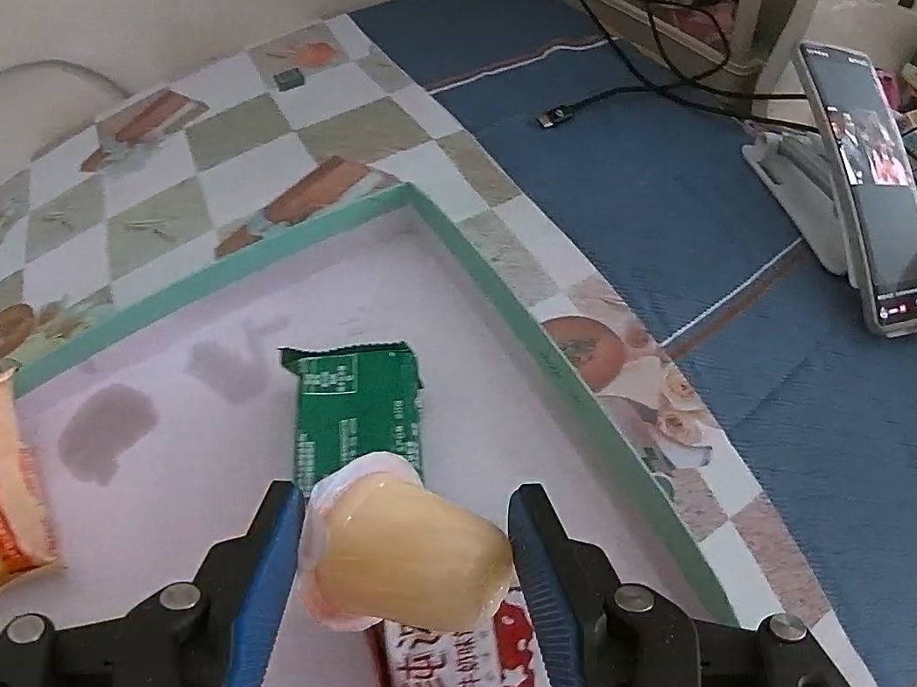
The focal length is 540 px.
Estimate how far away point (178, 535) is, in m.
0.19
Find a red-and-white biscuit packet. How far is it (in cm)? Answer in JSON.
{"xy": [485, 674], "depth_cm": 13.5}
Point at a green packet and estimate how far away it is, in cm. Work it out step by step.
Location: (358, 397)
Edges: (296, 421), (419, 407)
Apparent span = √((419 - 296)² + (421 - 407)²) = 124 px
Actual span ≈ 4.3 cm
Distance = focal length × actual span / apparent span = 540 × 4.3 / 124 = 18.7 cm
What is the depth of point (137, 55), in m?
0.36
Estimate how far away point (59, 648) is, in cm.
6.5
